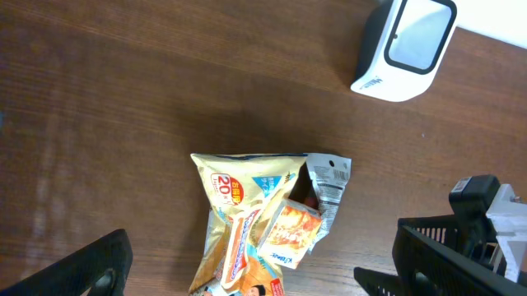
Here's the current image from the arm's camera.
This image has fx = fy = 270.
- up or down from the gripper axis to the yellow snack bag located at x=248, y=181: down
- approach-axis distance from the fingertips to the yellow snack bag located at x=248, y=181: 6.7 inches
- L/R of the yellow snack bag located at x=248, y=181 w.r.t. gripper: left
